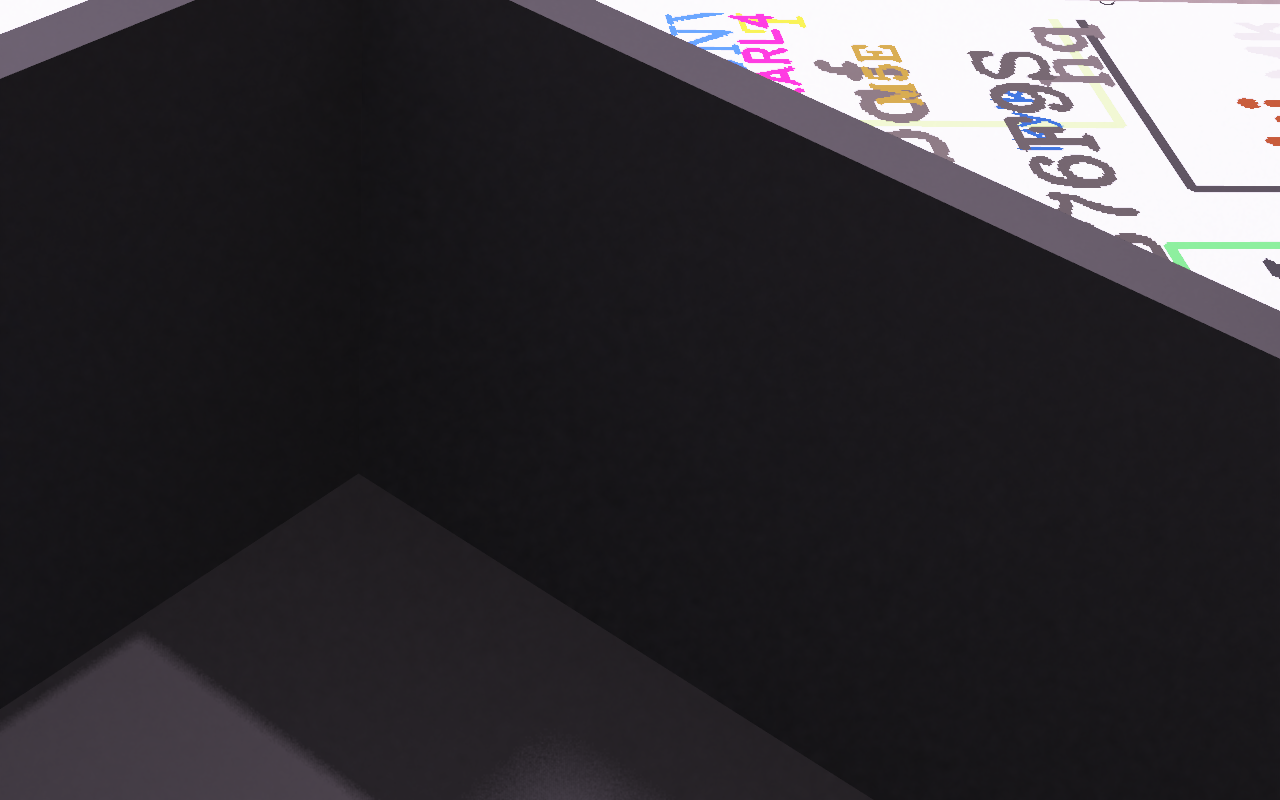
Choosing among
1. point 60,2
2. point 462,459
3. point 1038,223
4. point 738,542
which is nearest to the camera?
point 1038,223

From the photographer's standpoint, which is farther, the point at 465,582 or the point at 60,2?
the point at 60,2

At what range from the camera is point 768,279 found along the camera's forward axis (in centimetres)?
30.1

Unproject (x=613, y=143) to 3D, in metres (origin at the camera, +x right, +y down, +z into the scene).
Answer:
(-0.004, -0.040, 0.308)

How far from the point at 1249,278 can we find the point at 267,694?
27.2cm

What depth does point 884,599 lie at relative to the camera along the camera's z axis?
31.6 cm

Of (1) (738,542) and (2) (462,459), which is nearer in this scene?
(1) (738,542)

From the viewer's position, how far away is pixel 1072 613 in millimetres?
293

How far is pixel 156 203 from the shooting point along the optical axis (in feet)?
1.024

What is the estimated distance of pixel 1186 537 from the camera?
0.273 m

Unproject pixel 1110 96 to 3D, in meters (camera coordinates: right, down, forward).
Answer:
(0.133, -0.086, 0.556)

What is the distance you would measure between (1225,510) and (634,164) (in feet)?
0.341

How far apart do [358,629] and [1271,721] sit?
0.163m

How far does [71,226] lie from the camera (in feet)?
0.982

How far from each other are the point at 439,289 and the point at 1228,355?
149 millimetres

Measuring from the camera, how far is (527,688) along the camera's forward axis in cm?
35.3

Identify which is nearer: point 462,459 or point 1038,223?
point 1038,223

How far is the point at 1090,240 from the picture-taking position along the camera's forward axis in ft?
0.883

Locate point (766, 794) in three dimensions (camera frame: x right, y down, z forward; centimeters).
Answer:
(2.2, 6.8, 33.9)

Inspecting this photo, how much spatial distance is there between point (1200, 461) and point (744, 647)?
10.3 centimetres

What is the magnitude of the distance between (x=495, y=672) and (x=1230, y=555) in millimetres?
140

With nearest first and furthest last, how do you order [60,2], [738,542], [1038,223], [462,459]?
1. [1038,223]
2. [738,542]
3. [462,459]
4. [60,2]

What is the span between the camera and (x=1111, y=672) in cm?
29.3
